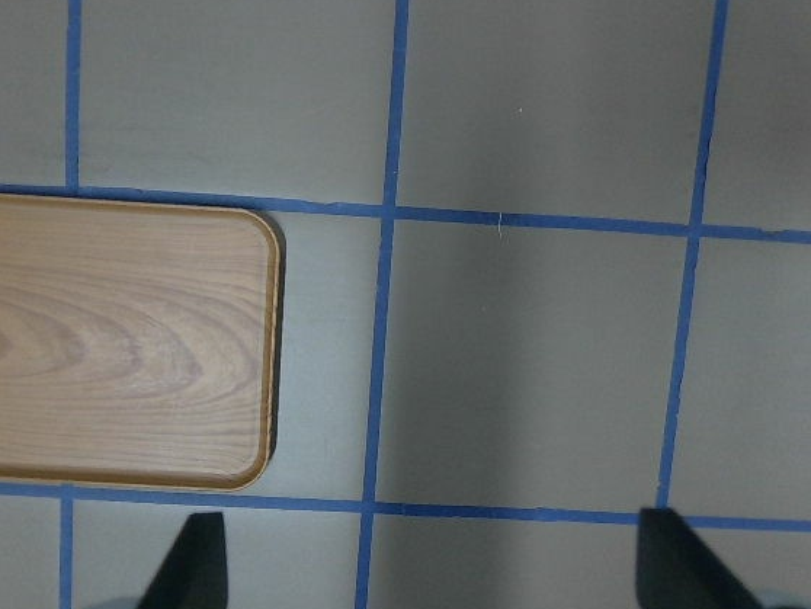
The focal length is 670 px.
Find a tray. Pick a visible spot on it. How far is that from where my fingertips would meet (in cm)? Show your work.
Where the fingertips would meet: pixel (426, 525), depth ≈ 16.0 cm
Tray: pixel (82, 342), depth ≈ 52.3 cm
Forward = object depth − fingertip depth = 52.3 − 16.0 = 36.3 cm
Right of the fingertips ≈ -24.1 cm
Down from the fingertips ≈ -1.1 cm
Straight-line distance = √(forward² + right² + down²) = √(36.3² + (-24.1)² + (-1.1)²) = 43.6 cm
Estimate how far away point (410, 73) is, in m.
0.510
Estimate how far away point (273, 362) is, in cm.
52.9
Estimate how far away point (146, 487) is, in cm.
53.7
